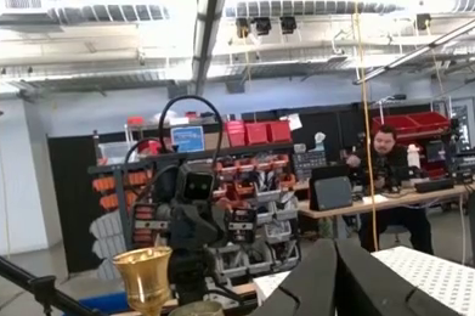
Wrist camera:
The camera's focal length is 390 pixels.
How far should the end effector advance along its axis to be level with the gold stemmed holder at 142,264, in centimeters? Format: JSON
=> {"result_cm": 8.7}
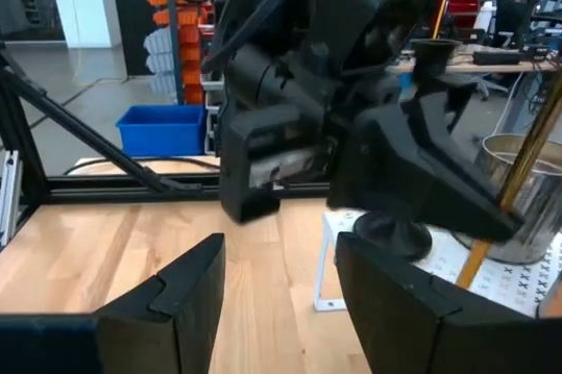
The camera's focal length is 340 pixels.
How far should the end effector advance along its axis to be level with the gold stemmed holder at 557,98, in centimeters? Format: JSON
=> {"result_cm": 2.9}
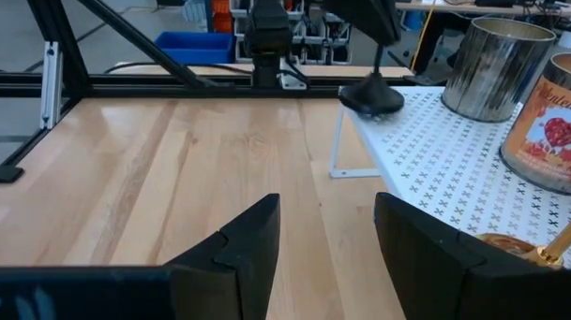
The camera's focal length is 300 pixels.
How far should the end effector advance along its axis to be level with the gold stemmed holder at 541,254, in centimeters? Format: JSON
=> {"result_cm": 3.1}
